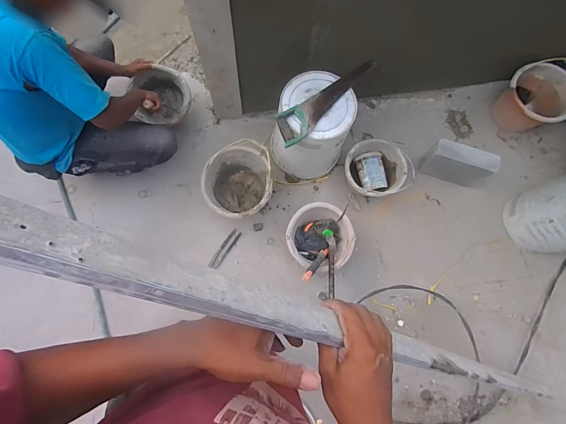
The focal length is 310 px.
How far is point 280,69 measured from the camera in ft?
3.882

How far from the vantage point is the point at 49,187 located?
120.3cm

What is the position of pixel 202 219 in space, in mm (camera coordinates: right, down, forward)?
(-340, 28, 1256)

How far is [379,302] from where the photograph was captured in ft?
4.117

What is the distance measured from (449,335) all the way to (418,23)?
117.4cm

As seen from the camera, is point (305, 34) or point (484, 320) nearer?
point (305, 34)

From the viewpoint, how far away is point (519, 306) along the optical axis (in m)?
1.275

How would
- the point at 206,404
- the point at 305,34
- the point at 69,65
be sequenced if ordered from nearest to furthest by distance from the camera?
the point at 206,404, the point at 69,65, the point at 305,34

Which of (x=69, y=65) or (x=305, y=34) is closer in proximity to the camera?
(x=69, y=65)

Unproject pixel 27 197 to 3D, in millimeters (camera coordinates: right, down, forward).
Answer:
(-1030, -59, 1166)

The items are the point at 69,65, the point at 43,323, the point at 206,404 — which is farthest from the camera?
the point at 43,323

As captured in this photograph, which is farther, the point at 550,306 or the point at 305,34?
the point at 550,306

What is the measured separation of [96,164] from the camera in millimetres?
1048

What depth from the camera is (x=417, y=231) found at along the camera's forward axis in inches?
52.91

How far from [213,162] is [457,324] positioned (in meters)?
1.099

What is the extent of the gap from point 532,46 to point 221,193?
4.712ft

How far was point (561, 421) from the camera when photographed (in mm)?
1185

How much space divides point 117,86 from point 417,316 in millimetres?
1542

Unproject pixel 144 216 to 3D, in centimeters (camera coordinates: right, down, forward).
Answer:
(-59.0, 1.8, 126.5)

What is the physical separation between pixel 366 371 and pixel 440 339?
108.7 cm

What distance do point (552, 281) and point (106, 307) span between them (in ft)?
5.837

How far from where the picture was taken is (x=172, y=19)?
1.483 meters

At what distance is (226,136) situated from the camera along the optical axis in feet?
4.521
